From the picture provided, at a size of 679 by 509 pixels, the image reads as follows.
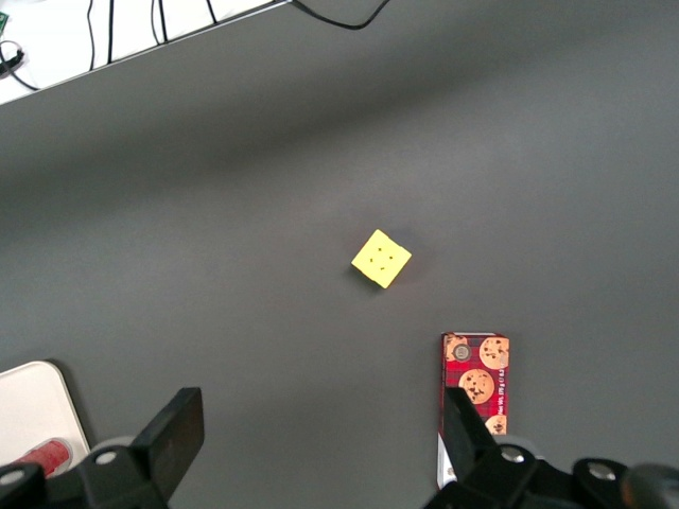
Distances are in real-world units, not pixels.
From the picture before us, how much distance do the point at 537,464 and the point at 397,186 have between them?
1.702 ft

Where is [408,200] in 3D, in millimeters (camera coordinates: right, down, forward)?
(92, -78, 588)

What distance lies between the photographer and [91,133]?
0.592 m

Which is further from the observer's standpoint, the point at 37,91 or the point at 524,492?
the point at 37,91

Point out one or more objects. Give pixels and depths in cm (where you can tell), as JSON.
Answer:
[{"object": "bottle", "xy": [42, 457]}, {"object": "colour cube", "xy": [383, 259], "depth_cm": 53.6}, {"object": "red cookie box", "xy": [474, 387], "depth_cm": 55.1}]

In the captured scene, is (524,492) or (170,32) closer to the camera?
(524,492)

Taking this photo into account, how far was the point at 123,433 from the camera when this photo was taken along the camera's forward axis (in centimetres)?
59.4

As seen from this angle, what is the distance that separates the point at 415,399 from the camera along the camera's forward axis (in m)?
0.590

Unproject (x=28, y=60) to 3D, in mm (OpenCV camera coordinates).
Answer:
(-467, -286, 598)

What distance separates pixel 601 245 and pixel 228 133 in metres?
0.563

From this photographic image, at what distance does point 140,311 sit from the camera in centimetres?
59.2

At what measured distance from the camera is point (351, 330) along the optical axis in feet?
1.935

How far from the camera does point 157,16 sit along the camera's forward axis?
1.953 feet

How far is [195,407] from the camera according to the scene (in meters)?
0.135

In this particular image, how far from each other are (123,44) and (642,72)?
757 mm

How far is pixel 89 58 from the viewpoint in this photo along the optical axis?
0.596 m

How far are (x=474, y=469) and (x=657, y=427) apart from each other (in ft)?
2.238
